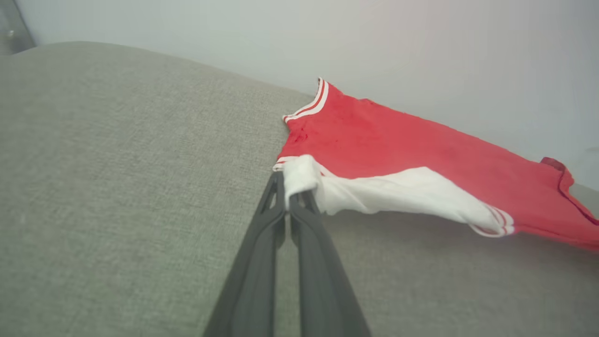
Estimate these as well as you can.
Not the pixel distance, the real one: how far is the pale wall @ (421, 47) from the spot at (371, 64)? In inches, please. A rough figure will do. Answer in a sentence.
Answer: The direct distance between the pale wall @ (421, 47) and the spot at (371, 64) works out to 4 in.
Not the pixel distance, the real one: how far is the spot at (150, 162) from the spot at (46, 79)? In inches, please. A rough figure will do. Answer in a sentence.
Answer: The direct distance between the spot at (150, 162) and the spot at (46, 79) works out to 7 in.
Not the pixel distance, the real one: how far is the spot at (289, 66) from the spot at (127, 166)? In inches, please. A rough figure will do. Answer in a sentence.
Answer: The direct distance between the spot at (289, 66) and the spot at (127, 166) works out to 16 in.
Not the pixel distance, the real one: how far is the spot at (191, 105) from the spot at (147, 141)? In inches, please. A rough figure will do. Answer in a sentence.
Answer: The direct distance between the spot at (191, 105) and the spot at (147, 141) works out to 3 in.
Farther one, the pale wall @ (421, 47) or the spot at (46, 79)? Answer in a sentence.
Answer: Between the pale wall @ (421, 47) and the spot at (46, 79), the one lying at greater depth is the pale wall @ (421, 47).
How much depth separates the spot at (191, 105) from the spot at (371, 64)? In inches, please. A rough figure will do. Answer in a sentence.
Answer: Subtracting the depth of the spot at (191, 105) from that of the spot at (371, 64) gives 9 in.
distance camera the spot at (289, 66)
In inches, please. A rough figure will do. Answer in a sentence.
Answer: Measured from the camera, the spot at (289, 66) is 19 in away.
